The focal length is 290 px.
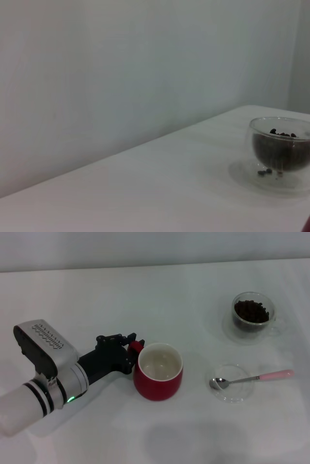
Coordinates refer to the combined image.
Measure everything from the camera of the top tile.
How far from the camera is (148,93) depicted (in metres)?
0.533

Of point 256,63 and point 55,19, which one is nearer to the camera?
point 55,19

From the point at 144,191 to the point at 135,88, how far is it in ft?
0.628

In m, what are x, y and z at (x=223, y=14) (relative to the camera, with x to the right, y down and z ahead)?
(0.152, -0.219, 0.630)

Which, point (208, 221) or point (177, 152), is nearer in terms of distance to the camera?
point (208, 221)

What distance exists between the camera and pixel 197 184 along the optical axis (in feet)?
1.310

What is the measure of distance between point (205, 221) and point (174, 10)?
1.177 ft

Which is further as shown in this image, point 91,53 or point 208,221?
point 91,53

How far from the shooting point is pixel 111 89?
18.63 inches

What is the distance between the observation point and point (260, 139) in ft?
1.217

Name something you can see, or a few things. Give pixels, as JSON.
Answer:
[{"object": "beans", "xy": [281, 134]}, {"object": "glass", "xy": [280, 147]}]

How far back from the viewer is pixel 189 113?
0.636 m

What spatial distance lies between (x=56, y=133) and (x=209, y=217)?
0.790ft

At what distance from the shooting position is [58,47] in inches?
15.48

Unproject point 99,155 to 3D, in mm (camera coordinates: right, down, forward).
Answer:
(-88, 64, 491)

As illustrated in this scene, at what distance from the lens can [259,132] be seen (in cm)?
37.4

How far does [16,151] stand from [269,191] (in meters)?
0.334

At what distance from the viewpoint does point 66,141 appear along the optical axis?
1.449 ft
